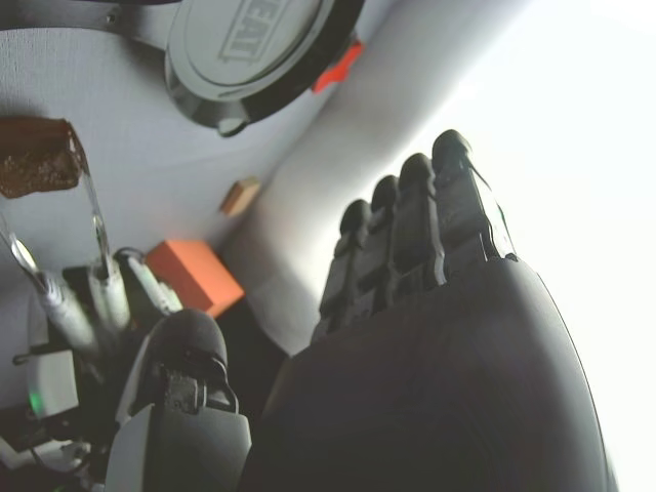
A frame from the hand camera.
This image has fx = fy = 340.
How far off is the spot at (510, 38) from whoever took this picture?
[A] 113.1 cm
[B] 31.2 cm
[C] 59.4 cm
B

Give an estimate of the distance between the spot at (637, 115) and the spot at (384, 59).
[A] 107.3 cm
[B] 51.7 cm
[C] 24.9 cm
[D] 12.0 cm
C

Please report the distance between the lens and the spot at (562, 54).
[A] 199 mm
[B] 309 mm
B

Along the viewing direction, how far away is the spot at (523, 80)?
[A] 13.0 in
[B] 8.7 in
A

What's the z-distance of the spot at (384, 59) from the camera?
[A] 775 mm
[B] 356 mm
B

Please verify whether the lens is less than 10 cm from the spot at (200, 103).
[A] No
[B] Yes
A

